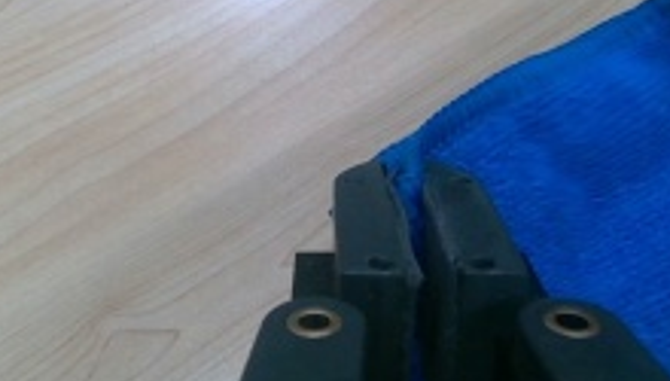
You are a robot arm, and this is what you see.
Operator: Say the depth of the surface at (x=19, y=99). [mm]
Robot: 245
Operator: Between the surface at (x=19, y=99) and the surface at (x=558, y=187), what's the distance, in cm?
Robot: 20.2
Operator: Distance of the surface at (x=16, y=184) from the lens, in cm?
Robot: 22.4
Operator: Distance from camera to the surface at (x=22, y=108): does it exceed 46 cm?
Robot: nope
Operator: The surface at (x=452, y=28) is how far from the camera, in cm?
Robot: 27.3
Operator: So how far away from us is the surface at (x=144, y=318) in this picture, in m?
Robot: 0.199
